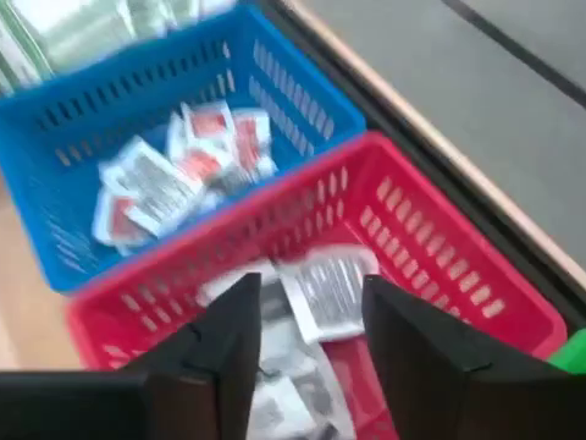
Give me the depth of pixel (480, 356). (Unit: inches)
2.5 in
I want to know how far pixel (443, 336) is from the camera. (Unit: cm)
7.1 cm
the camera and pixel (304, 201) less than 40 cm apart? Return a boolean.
true
